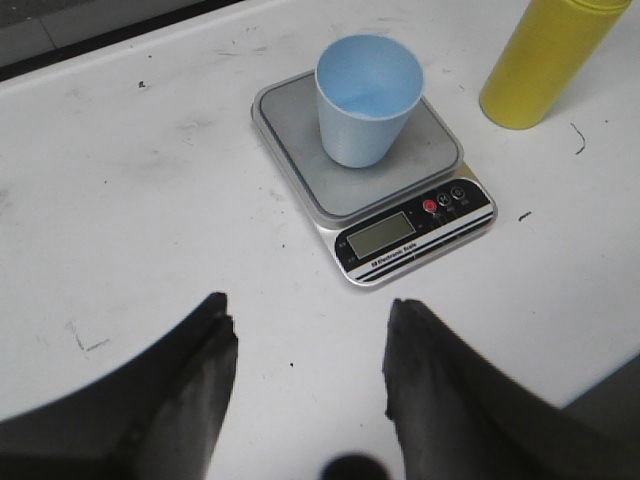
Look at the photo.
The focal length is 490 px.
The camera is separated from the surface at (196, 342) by 3.6 inches.
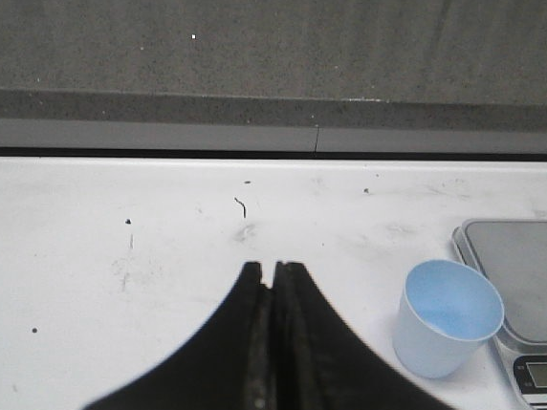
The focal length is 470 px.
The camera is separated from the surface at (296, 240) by 20.2 inches.
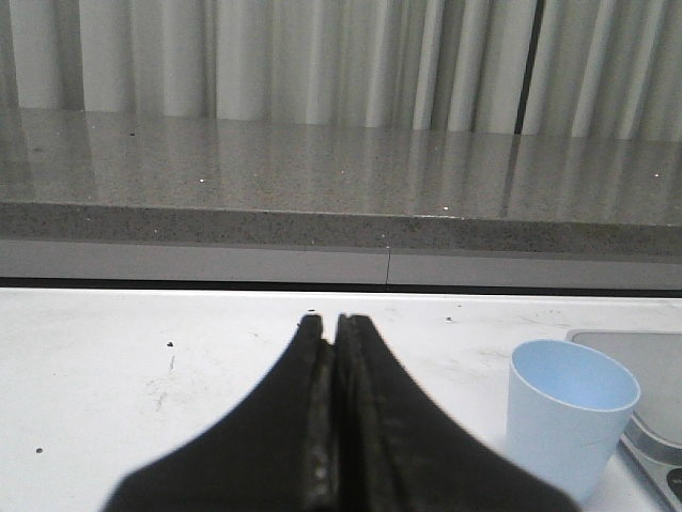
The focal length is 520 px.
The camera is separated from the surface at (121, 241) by 22.3 inches.
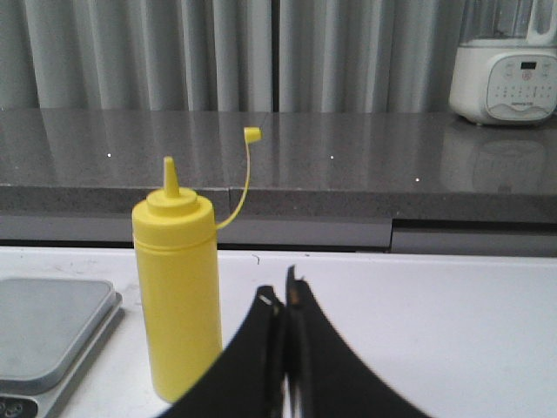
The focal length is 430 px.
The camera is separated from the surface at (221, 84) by 45.3 inches.
